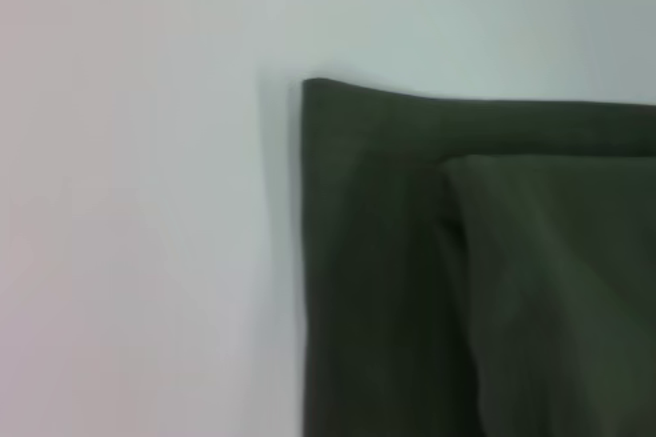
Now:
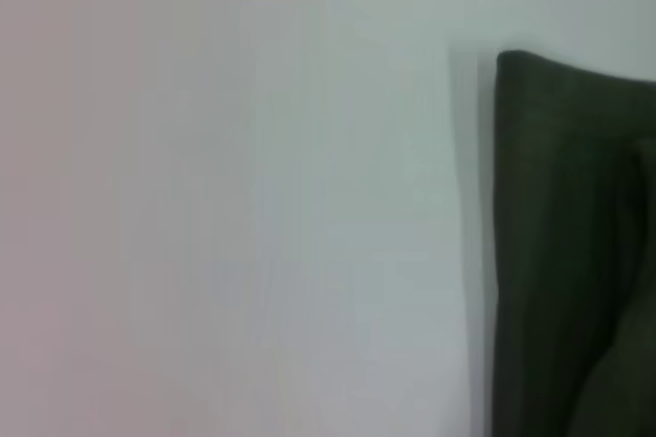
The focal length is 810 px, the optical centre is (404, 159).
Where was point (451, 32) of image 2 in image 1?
[256, 60]
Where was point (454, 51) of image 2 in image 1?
[259, 79]
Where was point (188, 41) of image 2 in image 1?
out of view
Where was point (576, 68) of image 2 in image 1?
[385, 90]
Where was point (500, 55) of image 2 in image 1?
[303, 82]
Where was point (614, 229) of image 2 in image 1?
[424, 249]
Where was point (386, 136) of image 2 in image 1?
[186, 171]
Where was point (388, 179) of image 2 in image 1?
[190, 214]
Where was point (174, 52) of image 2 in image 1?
out of view
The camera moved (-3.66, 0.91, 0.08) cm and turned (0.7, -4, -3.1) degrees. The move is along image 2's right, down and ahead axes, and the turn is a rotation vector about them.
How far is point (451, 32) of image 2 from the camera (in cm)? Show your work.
In image 1: (256, 60)
Lens distortion: small
With the camera's turn undone = (256, 60) rotated by (-0.7, 4, 3.1) degrees = (319, 65)
Parallax in x = 319 − 451 = -132 px
Pixels from centre = 319 − 404 = -85 px
Depth = (focal length × move right − pixels from centre × move ahead) / parallax = (810 × (-3.66) − (-85) × 0.08) / (-132) = (-2964.6 − (-6.8)) / (-132) = -2957.8 / (-132) = 22.4 cm
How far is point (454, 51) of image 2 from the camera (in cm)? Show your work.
In image 1: (259, 79)
Lens distortion: small
With the camera's turn undone = (259, 79) rotated by (-0.7, 4, 3.1) degrees = (321, 84)
Parallax in x = 321 − 454 = -133 px
Pixels from centre = 321 − 404 = -83 px
Depth = (focal length × move right − pixels from centre × move ahead) / parallax = (810 × (-3.66) − (-83) × 0.08) / (-133) = (-2964.6 − (-6.64)) / (-133) = -2957.96 / (-133) = 22.2 cm
